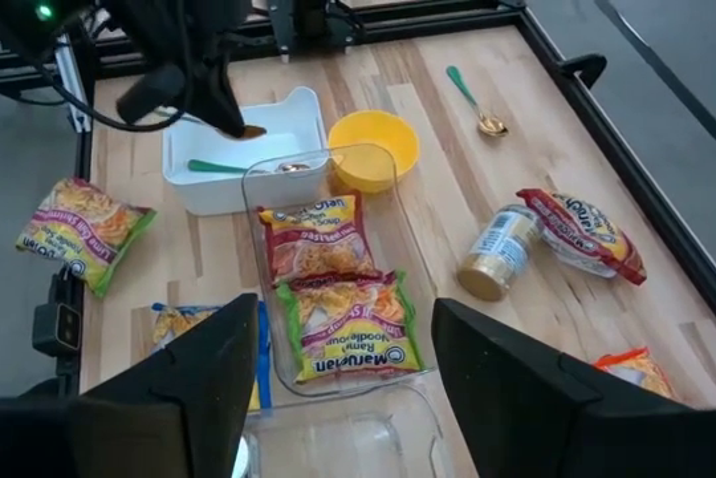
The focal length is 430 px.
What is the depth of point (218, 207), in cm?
54.2
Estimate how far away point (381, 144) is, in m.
0.579
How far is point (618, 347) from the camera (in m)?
0.481
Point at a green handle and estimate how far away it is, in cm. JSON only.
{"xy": [454, 72], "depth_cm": 69.7}
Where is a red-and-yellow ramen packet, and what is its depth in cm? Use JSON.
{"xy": [317, 246], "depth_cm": 47.3}
